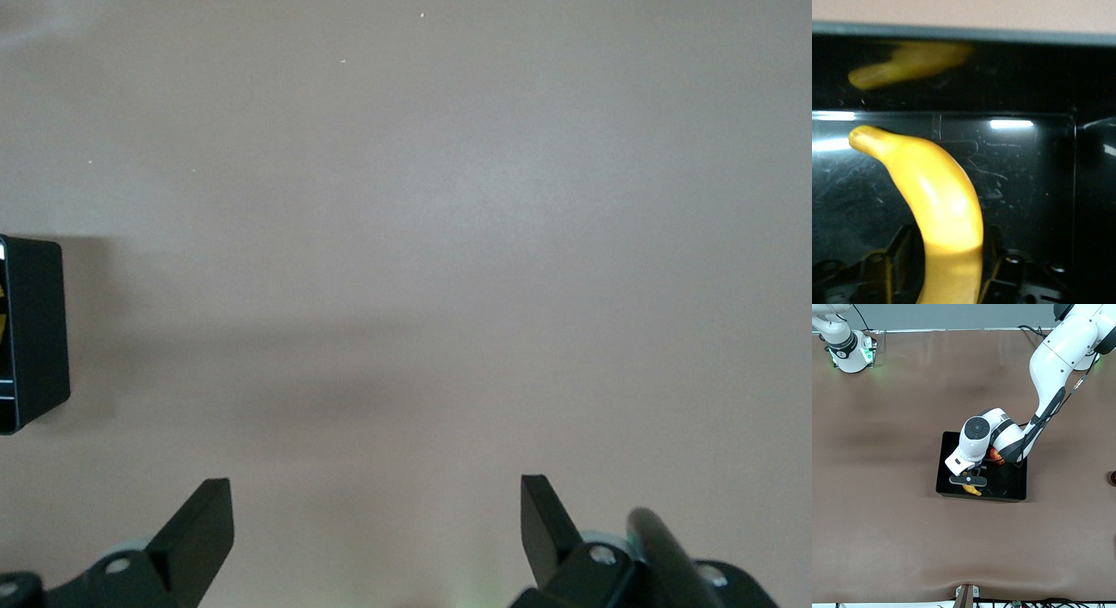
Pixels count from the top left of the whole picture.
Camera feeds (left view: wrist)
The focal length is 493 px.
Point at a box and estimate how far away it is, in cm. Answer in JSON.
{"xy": [29, 333], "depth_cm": 58.2}
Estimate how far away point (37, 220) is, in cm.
64.5
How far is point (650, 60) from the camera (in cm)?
60.2
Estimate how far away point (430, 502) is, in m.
0.680
